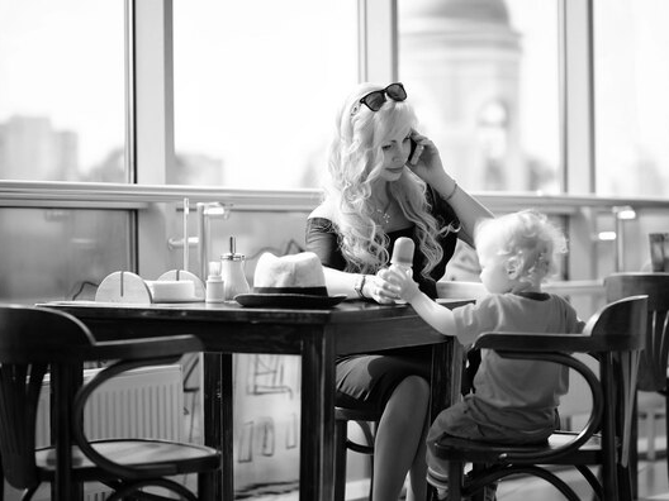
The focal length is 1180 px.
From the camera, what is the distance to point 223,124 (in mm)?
4151

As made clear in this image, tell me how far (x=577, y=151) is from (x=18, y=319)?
3580 millimetres

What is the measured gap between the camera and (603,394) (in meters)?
2.48

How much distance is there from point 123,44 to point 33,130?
44 centimetres

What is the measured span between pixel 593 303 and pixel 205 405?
2.56m

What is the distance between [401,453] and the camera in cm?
289

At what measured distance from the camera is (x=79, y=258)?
3.68 meters

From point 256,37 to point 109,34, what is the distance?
63 centimetres

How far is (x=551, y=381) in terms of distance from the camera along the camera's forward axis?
2571 millimetres

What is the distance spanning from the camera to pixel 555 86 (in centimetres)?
538

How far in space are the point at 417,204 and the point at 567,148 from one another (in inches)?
88.3

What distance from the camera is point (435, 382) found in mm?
2907

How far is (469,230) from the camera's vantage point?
3.36 meters

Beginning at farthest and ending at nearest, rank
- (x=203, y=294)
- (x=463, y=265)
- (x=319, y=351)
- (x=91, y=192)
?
(x=463, y=265)
(x=91, y=192)
(x=203, y=294)
(x=319, y=351)

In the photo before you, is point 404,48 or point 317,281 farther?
point 404,48

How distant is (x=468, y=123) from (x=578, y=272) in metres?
0.82

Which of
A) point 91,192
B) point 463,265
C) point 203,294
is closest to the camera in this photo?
point 203,294

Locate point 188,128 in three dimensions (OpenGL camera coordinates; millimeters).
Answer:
(-498, 416, -4031)

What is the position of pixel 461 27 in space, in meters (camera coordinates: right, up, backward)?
(0.59, 1.03, -5.47)

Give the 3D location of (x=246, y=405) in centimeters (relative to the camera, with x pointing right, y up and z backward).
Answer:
(-30, -54, -410)

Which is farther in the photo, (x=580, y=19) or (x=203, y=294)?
(x=580, y=19)

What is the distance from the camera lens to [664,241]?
16.1ft

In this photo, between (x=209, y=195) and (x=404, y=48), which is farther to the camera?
(x=404, y=48)
